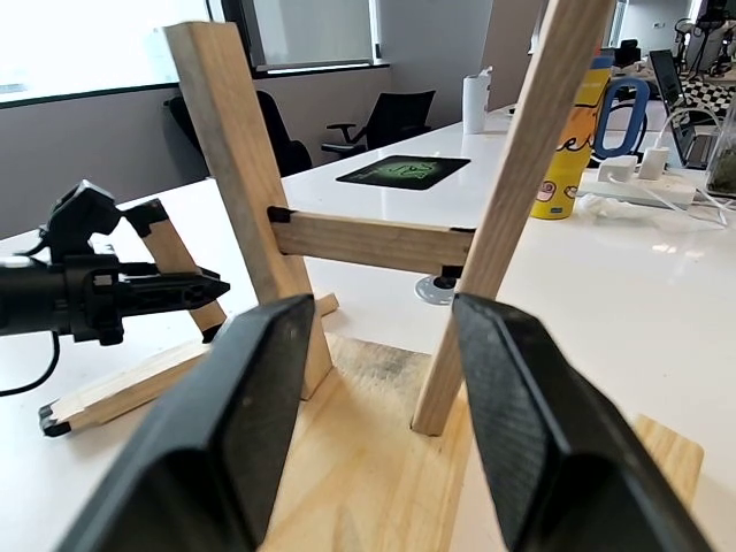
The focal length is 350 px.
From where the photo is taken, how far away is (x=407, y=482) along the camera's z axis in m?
0.180

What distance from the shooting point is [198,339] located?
1.006ft

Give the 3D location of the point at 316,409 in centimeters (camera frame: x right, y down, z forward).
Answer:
(-3.7, 7.6, 22.4)

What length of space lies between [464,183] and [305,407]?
612 mm

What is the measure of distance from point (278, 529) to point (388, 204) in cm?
55.2

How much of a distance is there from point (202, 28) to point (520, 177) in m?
0.159

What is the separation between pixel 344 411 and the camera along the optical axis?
0.725ft

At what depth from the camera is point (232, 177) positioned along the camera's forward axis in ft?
0.606

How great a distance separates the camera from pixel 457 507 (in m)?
0.185

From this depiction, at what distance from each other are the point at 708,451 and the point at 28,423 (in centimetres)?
46.8

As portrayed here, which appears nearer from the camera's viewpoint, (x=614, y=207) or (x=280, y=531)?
(x=280, y=531)

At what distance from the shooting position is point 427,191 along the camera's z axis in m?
0.684

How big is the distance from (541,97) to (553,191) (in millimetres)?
423

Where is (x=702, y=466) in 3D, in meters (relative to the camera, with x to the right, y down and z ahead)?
(0.190, 0.101, 0.199)

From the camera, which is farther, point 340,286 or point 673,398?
point 340,286

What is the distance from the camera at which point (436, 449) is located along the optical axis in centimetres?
19.5

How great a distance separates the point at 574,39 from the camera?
11.4 centimetres

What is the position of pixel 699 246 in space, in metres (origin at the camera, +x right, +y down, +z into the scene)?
(0.392, -0.055, 0.416)

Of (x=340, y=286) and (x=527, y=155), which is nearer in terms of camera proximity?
(x=527, y=155)

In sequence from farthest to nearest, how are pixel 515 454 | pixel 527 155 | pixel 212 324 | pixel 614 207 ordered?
pixel 614 207, pixel 212 324, pixel 527 155, pixel 515 454

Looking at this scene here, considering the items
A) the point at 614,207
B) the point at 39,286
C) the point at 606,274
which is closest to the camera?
the point at 39,286

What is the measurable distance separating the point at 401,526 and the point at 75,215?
0.252m

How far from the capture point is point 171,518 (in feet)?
0.171
